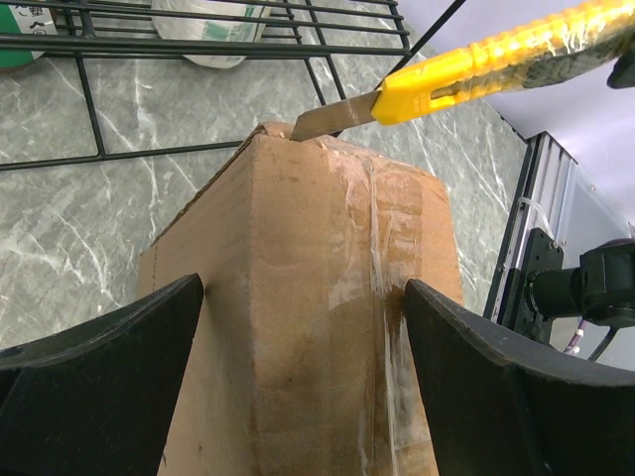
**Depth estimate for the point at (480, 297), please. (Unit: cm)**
approx. 48.8cm

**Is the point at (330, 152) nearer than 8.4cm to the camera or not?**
no

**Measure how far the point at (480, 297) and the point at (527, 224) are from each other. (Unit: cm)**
approx. 15.8cm

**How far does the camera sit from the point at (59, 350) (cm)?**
approx. 7.7cm

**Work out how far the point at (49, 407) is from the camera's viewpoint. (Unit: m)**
approx. 0.067m

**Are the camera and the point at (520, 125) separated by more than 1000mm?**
no

